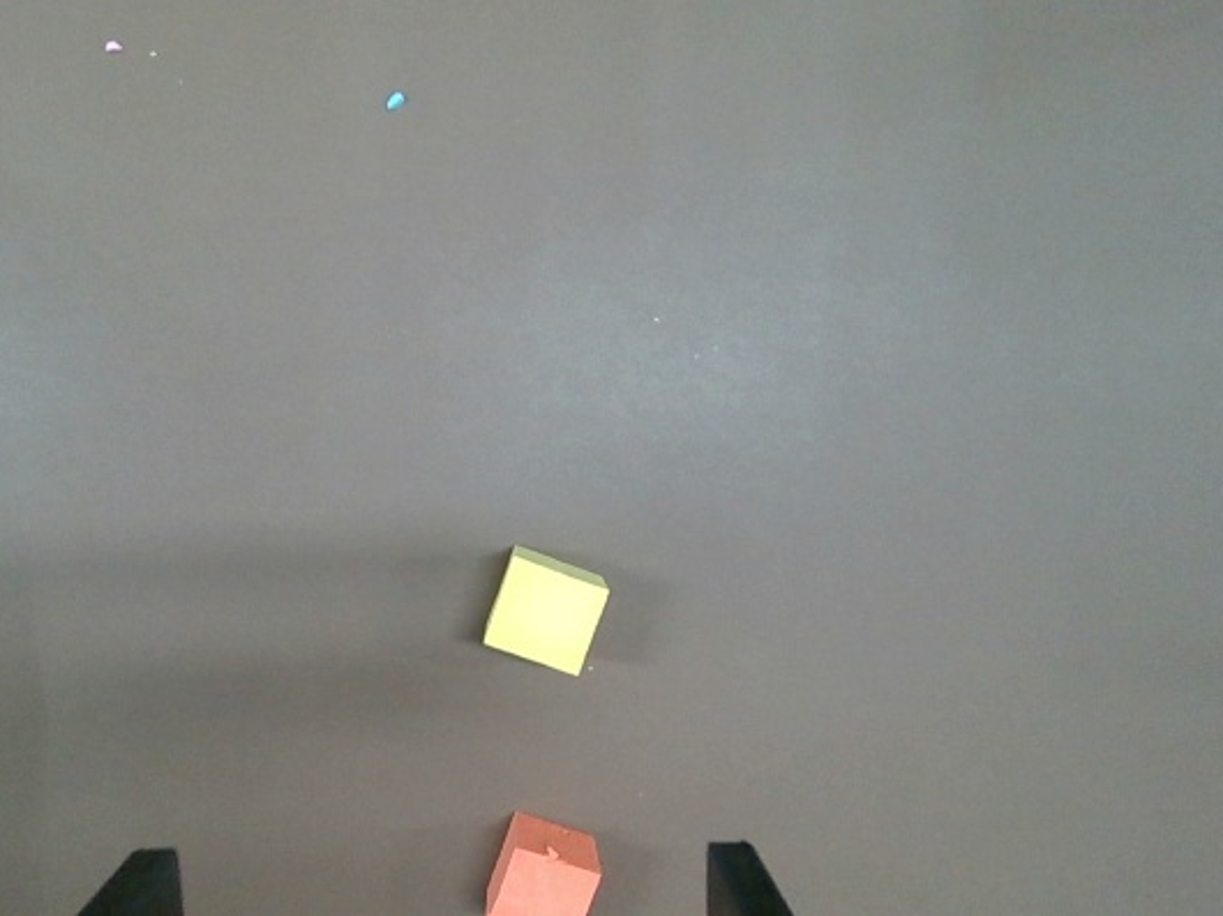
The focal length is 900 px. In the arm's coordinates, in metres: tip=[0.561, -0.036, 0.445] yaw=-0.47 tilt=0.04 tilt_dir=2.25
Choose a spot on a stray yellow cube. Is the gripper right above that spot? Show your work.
Stray yellow cube: pixel (550, 603)
Where the gripper would land: (508, 566)
Gap right in the picture ≈ 0.025 m
Gap up in the picture ≈ -0.022 m
Picture right, in the arm's axes = (cos(yaw), sin(yaw)) = (cos(-0.47), sin(-0.47)) = (0.892, -0.453)
Picture up, in the arm's axes = (-sin(yaw), cos(yaw)) = (0.453, 0.892)
Move = gap right · picture right + gap up · picture up = 0.025 · (0.892, -0.453) + (-0.022) · (0.453, 0.892) = (0.012, -0.031) m
New position = tip + move = (0.561, -0.036) + (0.012, -0.031) = (0.573, -0.067) m
Distance to move = √(0.012² + (-0.031)²) = 0.033 m
Lined up (within 0.02 m)? 0.033 ≥ 0.02, so no
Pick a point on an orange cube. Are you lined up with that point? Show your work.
Orange cube: pixel (543, 884)
Where the gripper would land: (508, 566)
Gap right in the picture ≈ 0.020 m
Gap up in the picture ≈ -0.206 m
Picture right, in the arm's axes = (cos(yaw), sin(yaw)) = (cos(-0.47), sin(-0.47)) = (0.892, -0.453)
Picture up, in the arm's axes = (-sin(yaw), cos(yaw)) = (0.453, 0.892)
Move = gap right · picture right + gap up · picture up = 0.020 · (0.892, -0.453) + (-0.206) · (0.453, 0.892) = (-0.075, -0.193) m
New position = tip + move = (0.561, -0.036) + (-0.075, -0.193) = (0.486, -0.229) m
Distance to move = √((-0.075)² + (-0.193)²) = 0.207 m
Lined up (within 0.02 m)? 0.207 ≥ 0.02, so no
